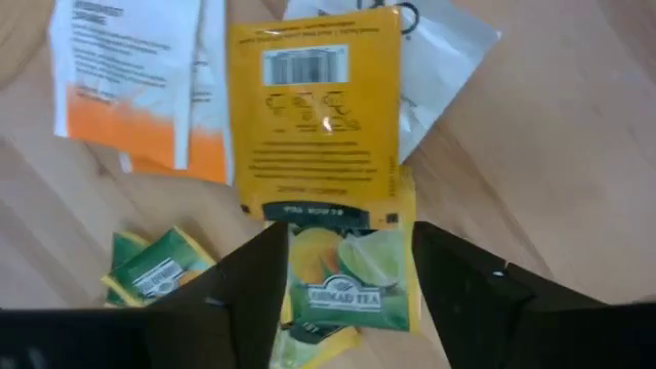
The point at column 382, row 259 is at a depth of 139 millimeters.
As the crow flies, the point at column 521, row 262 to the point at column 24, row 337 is 141 millimeters.
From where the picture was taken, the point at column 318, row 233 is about 140 millimeters away.
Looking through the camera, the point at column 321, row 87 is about 114 millimeters away.
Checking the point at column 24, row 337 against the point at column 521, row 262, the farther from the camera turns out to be the point at column 521, row 262.
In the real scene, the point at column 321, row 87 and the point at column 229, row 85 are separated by 38 millimeters, point to point.
